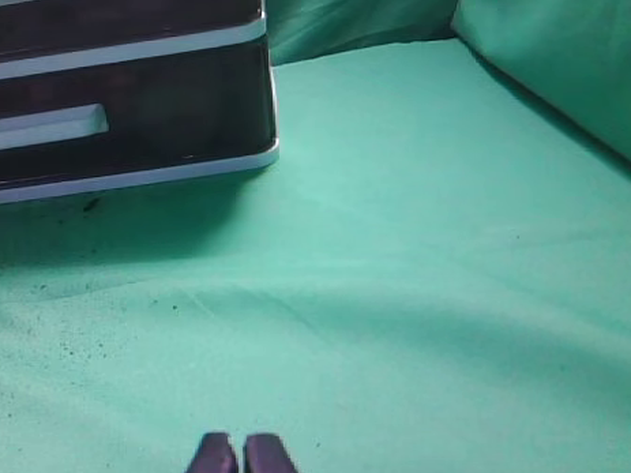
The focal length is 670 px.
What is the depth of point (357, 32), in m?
0.65
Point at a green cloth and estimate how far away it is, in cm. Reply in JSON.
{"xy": [431, 299], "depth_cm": 32.3}
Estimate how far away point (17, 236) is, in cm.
45.4
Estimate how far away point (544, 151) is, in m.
0.42
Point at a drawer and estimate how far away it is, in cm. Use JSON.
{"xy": [89, 128], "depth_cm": 43.7}
